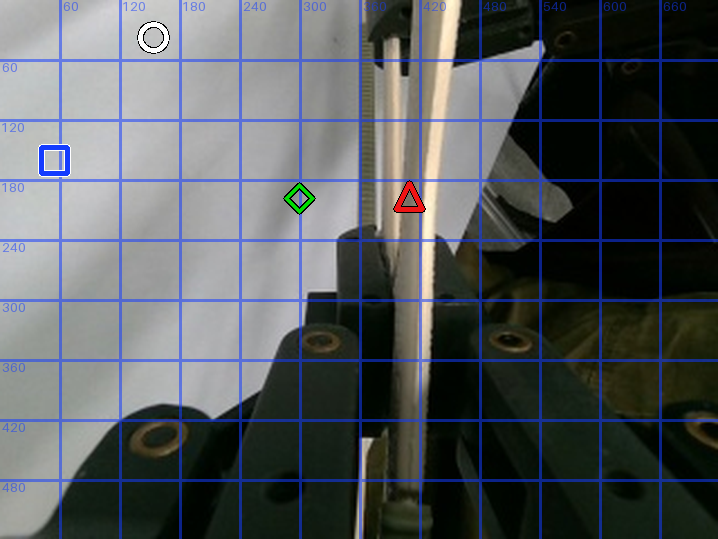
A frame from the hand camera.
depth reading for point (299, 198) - 21.8 centimetres
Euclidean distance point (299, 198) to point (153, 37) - 8.6 centimetres
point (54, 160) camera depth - 15.8 centimetres
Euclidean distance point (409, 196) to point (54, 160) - 14.0 centimetres
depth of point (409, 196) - 7.2 centimetres
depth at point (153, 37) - 19.0 centimetres
